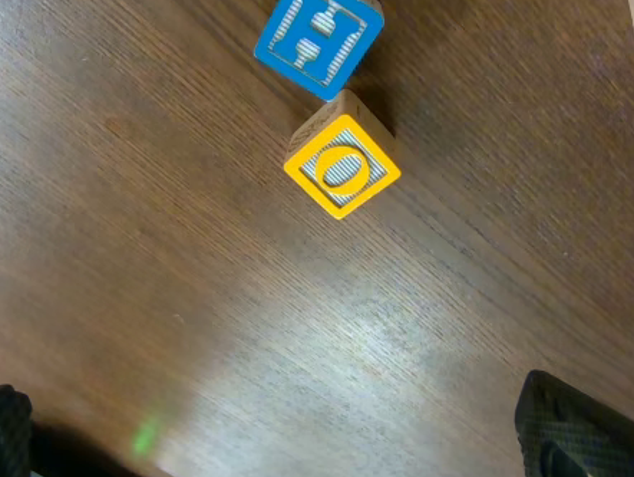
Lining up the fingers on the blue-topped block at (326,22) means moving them 0.8 in right and 2.8 in up.
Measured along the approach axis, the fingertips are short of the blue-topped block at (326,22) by 3.2 in.
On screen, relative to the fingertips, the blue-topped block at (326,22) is higher.
